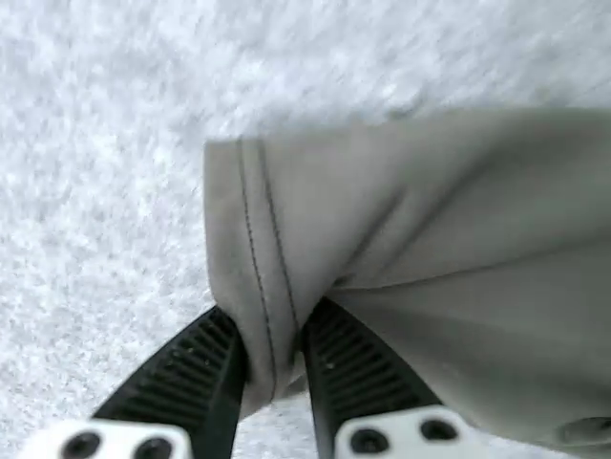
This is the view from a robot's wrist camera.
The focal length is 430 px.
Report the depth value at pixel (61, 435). From the viewpoint of this photo, pixel (61, 435) is 0.071 meters away.
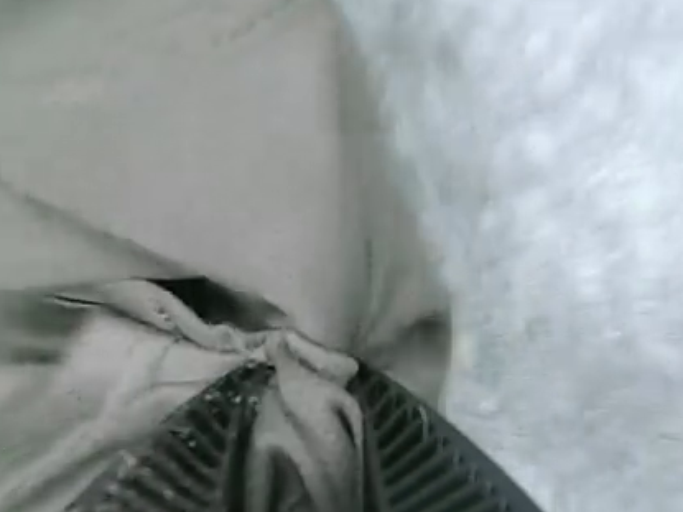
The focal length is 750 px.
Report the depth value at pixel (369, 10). From the viewpoint of this photo, pixel (369, 10) is 0.167 meters away.
